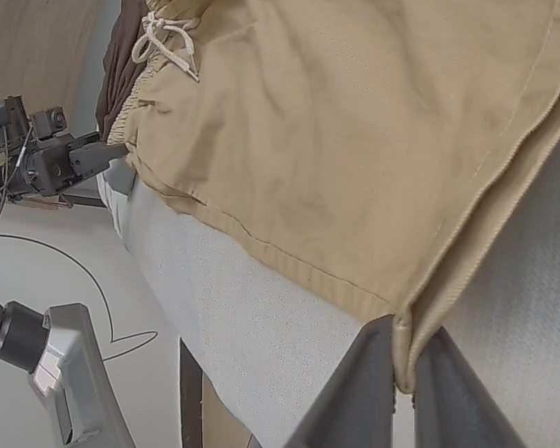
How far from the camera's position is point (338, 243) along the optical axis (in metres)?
0.18

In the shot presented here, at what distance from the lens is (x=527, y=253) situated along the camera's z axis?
0.322 feet

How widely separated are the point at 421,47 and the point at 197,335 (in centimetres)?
31.0

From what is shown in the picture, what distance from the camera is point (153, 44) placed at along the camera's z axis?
38.5 centimetres

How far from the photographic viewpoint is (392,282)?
0.469ft

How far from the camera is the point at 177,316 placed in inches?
15.76

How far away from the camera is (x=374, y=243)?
155 mm

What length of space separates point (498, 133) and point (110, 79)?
622mm

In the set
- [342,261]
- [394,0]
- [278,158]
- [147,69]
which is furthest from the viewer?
[147,69]

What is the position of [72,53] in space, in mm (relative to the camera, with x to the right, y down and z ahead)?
(-577, -402, 867)

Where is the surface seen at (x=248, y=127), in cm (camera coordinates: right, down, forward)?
(-2.5, -6.8, 26.1)

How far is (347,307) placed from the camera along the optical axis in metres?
0.17

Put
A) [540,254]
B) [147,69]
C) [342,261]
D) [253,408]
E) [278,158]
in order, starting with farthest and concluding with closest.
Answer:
[147,69]
[253,408]
[278,158]
[342,261]
[540,254]

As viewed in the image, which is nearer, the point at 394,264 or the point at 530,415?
the point at 530,415

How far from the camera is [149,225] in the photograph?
0.50 m

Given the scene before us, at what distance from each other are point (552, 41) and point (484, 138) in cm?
4.0

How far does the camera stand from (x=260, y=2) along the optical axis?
25.1 centimetres

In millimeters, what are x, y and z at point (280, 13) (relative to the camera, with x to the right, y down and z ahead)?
(-7, -144, 227)

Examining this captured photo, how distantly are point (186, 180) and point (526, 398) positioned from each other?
301mm

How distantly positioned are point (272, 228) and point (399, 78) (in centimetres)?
12.0

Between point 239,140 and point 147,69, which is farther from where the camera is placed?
point 147,69

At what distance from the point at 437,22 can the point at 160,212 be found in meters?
0.40

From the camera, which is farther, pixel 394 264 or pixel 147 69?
pixel 147 69
